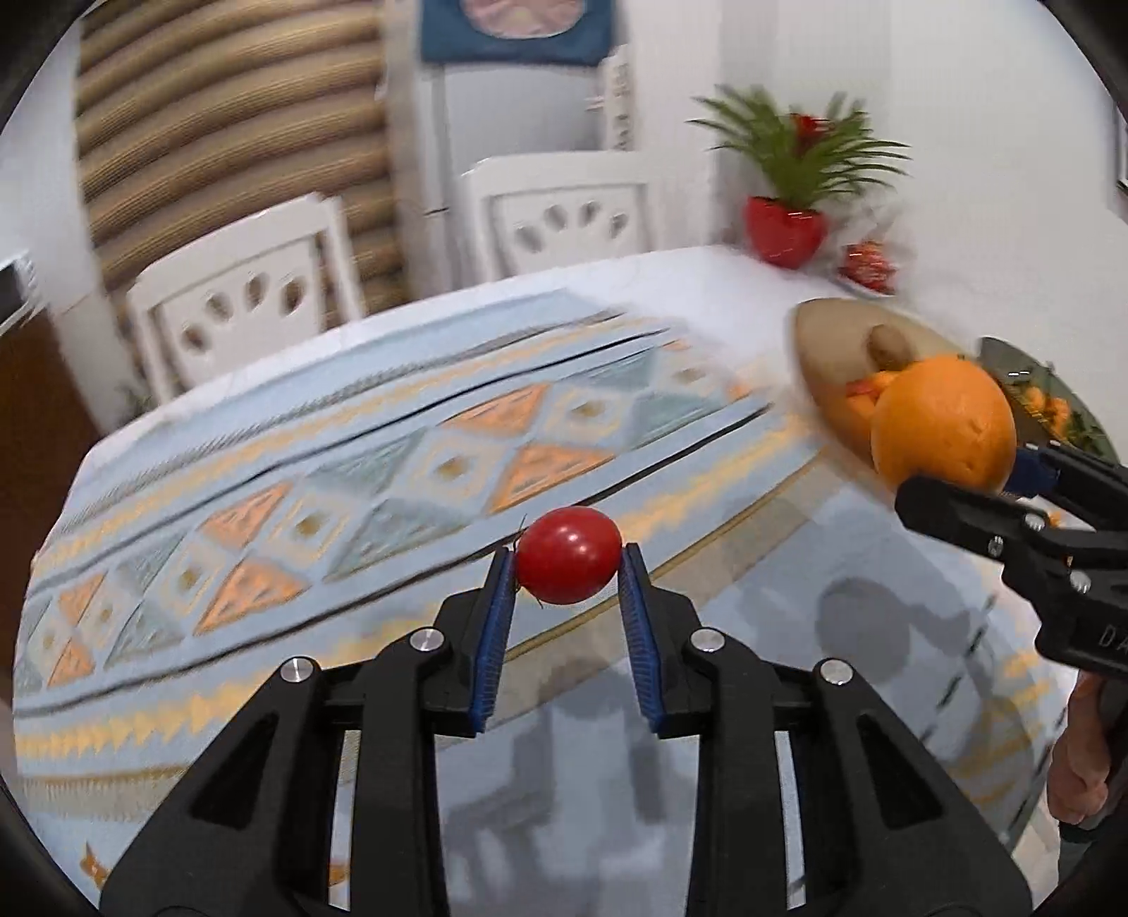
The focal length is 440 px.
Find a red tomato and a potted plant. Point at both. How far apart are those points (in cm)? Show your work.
Red tomato: pixel (569, 552), depth ~ 11.0 cm
Potted plant: pixel (812, 160), depth ~ 49.5 cm
Offset across the image ~ 63.1 cm
Depth offset = 49.5 - 11.0 = 38.5 cm
Total distance = sqrt(offset across the image**2 + depth offset**2) = sqrt(63.1**2 + 38.5**2) = 73.9 cm
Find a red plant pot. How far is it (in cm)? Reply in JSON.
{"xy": [785, 237], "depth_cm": 59.8}
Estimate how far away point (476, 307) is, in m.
0.48
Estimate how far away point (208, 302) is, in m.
0.45
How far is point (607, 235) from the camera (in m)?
0.70
